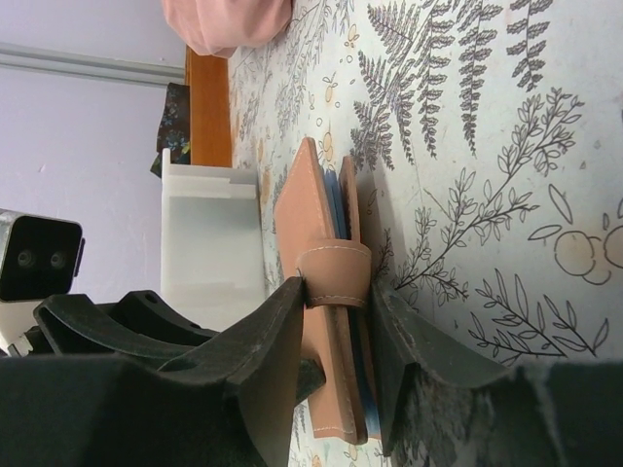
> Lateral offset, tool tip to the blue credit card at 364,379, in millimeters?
10 right
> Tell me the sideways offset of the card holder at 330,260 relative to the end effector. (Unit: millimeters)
2 left
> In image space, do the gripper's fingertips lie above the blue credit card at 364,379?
yes
